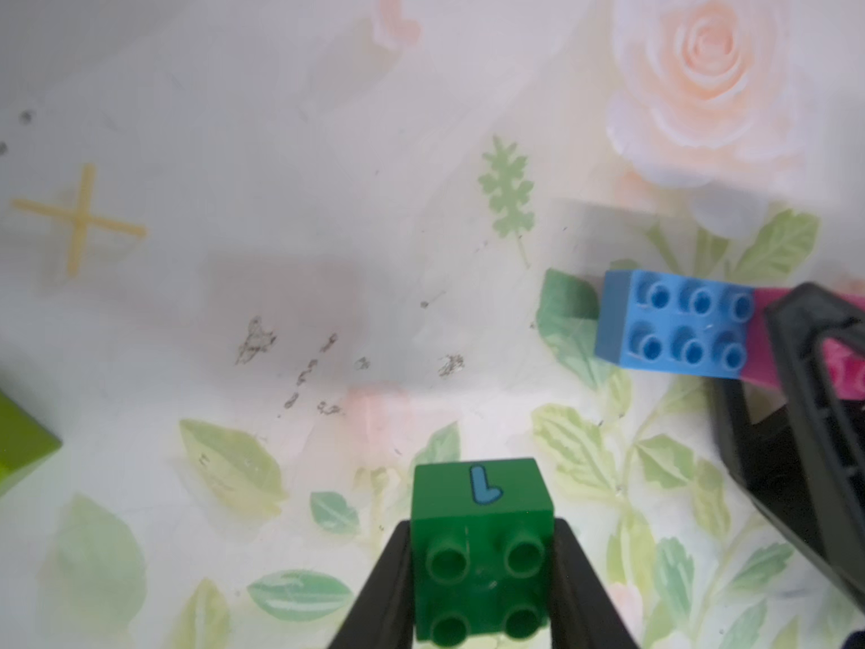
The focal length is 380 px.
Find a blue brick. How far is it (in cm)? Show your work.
Location: (672, 321)
Opposite edges: (600, 314), (745, 334)
Size in the image = sqrt((745 - 600)^2 + (334 - 314)^2) = 146 px
True size: about 5.3 cm
Distance from the camera = focal length * true size / size in the image = 380 * 5.3 / 146 = 13.8 cm
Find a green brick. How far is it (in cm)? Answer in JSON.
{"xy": [480, 545], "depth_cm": 7.8}
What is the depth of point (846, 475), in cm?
10.6
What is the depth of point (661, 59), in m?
0.17
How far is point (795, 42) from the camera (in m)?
0.18
